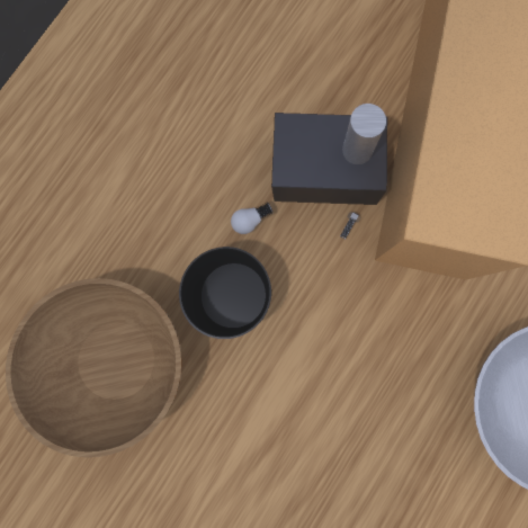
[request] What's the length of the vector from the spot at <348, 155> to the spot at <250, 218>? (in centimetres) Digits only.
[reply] 9
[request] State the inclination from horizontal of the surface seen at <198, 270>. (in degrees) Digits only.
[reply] 83
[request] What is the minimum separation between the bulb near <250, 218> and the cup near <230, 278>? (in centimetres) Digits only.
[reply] 2
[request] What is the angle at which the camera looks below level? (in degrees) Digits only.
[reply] 82
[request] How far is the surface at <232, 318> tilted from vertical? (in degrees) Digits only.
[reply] 90
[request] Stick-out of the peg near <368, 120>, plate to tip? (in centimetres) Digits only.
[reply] 5
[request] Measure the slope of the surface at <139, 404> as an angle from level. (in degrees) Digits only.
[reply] 44
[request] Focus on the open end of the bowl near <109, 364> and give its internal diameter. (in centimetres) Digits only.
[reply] 12
